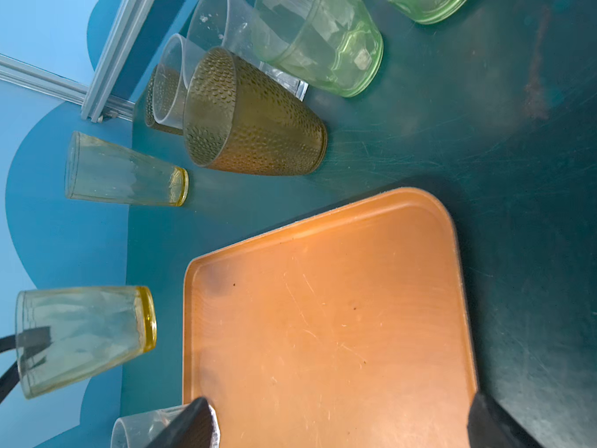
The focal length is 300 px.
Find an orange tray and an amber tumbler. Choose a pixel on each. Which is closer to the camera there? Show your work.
Orange tray: pixel (329, 361), depth: about 23.8 cm
Amber tumbler: pixel (253, 130), depth: about 19.8 cm
Depths: 19.8 < 23.8
Closer to the camera: amber tumbler
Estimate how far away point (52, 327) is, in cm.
24.7
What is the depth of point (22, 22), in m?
0.540
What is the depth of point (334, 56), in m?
0.203
